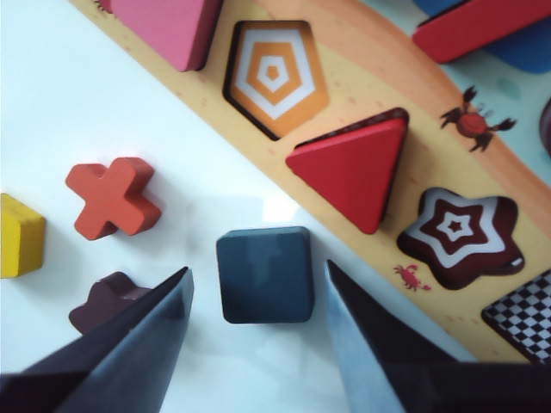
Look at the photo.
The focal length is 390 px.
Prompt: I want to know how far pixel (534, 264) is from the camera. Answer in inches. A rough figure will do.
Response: 5 in

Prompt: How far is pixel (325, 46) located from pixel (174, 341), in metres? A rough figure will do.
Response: 0.09 m

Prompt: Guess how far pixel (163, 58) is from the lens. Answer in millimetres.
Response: 136 mm

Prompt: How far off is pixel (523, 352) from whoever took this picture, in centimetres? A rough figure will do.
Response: 13 cm

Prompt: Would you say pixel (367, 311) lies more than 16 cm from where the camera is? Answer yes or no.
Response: no

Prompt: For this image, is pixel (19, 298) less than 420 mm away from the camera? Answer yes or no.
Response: yes

